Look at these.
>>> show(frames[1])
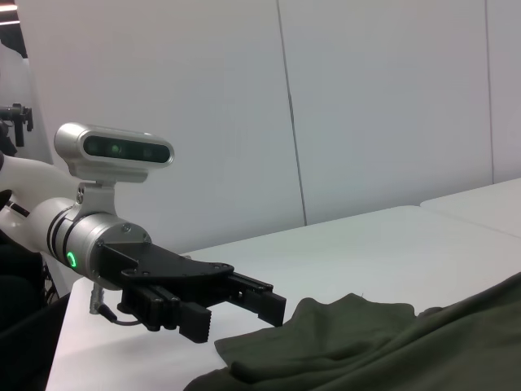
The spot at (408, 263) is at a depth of 64.5 cm.
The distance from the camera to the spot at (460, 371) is 38.3 cm.
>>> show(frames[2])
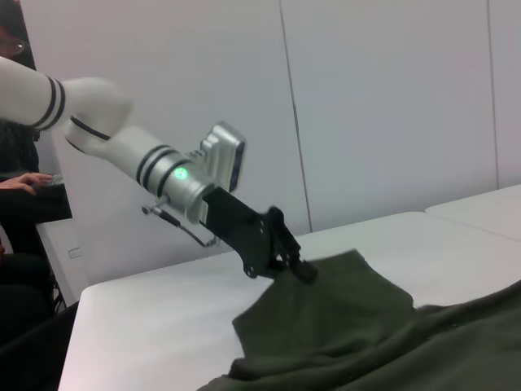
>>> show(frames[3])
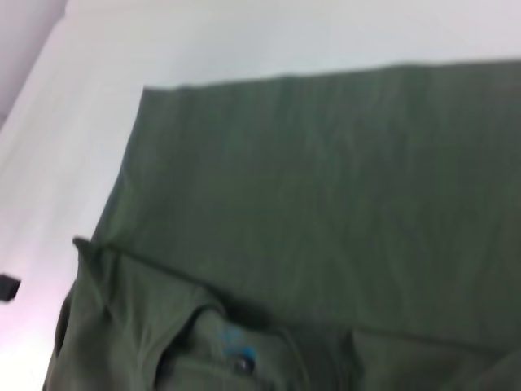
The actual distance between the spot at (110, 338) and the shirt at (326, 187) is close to 25.1 cm.
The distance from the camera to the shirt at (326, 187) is 38.6 cm.
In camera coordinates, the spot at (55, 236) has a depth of 61.3 cm.
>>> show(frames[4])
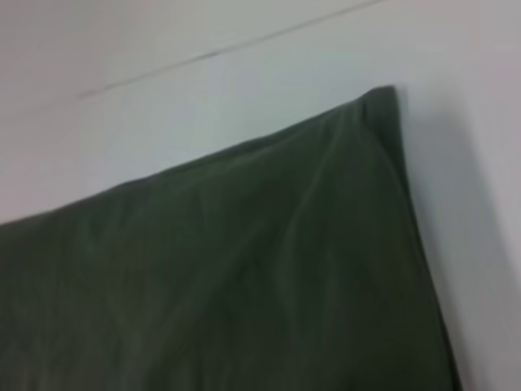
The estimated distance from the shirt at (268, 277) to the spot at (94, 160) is 22.6 cm.
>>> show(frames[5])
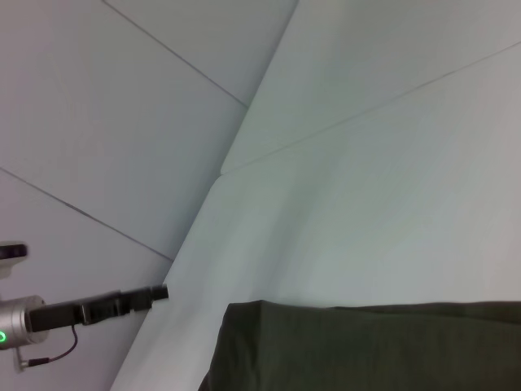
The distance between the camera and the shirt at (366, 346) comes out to 41.6 cm.
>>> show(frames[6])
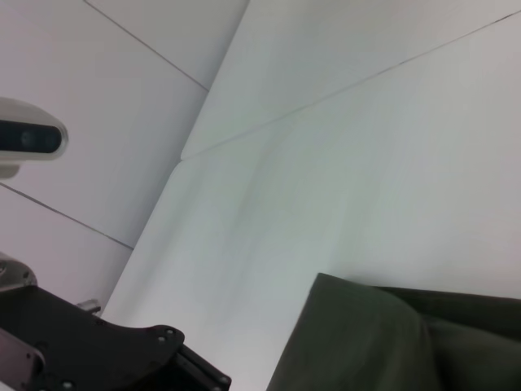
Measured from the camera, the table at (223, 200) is 75.3 cm away.
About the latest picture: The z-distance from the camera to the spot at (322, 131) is 61.6 cm.
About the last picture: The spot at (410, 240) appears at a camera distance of 40.6 cm.
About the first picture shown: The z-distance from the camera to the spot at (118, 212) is 85.7 cm.
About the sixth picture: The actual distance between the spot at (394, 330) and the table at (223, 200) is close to 43.8 cm.
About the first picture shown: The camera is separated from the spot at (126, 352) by 52.9 cm.
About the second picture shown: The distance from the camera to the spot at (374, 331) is 48.8 cm.
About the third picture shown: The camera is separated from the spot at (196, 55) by 57.7 cm.
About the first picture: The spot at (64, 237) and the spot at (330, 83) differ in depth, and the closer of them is the spot at (64, 237).
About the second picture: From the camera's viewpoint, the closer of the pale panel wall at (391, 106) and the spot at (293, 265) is the spot at (293, 265).
